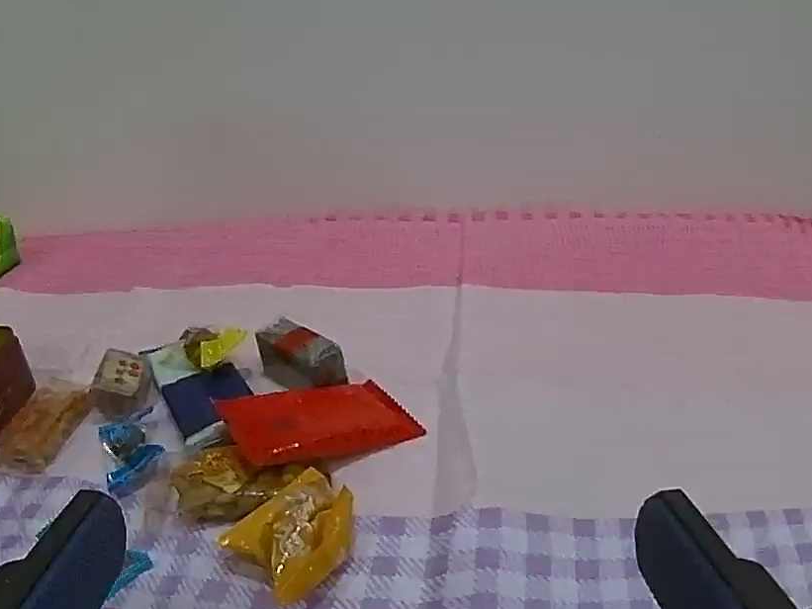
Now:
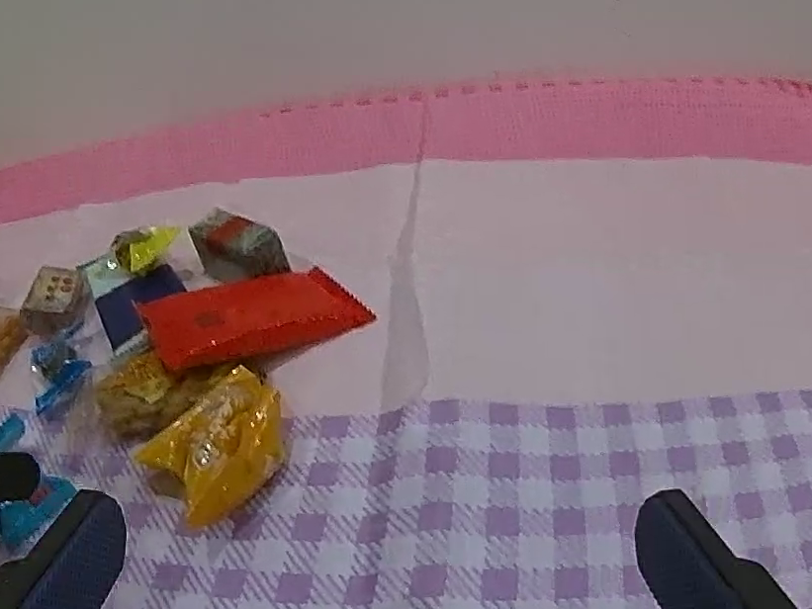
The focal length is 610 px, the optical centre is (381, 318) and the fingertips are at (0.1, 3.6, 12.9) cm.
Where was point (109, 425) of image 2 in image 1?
[185, 509]
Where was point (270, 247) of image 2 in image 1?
[334, 361]
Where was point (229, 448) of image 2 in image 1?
[313, 540]
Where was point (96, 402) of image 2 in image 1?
[173, 487]
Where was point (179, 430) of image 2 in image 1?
[262, 521]
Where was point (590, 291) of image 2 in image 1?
[610, 418]
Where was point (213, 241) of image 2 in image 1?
[280, 348]
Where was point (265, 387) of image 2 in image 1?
[332, 487]
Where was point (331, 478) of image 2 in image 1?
[392, 569]
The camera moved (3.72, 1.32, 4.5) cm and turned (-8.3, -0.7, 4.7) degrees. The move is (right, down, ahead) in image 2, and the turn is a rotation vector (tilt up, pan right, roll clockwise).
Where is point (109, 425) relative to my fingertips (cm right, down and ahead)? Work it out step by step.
In image 1: (185, 509)
Lens distortion: too large to triangulate
Depth by eye ≈ 26.6 cm
Right of the camera ≈ -12.9 cm
Down from the camera ≈ 5.1 cm
Offset = (right, down, depth) - fingertips = (-12.9, 5.1, 26.6) - (0.1, 3.6, 12.9) = (-13.0, 1.5, 13.7) cm
Is that point where the fingertips would close? no
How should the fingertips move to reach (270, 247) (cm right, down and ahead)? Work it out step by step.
In image 1: (334, 361)
Lens distortion: small
With the camera's turn undone = (334, 361) rotated by (8.3, 0.7, -4.7) degrees = (342, 276)
Parallax in x = 342 - 270 = 72 px
Pixels from centre = 342 - 381 = -39 px
Depth = (focal length * move right - pixels from centre * move ahead) / parallax = (610 * 3.72 - (-39) * 4.5) / 72 = (2269.2 - (-175.5)) / 72 = 2444.7 / 72 = 34.0 cm
Right of the camera = (x - centre x) * depth / focal length = (270 - 381) * 34.0 / 610 = -6.2 cm
Down from the camera = (y - centre y) * depth / focal length = (247 - 318) * 34.0 / 610 = -4.0 cm
Offset = (right, down, depth) - fingertips = (-6.2, -4.0, 34.0) - (0.1, 3.6, 12.9) = (-6.3, -7.6, 21.1) cm
Is that point where the fingertips would close? no
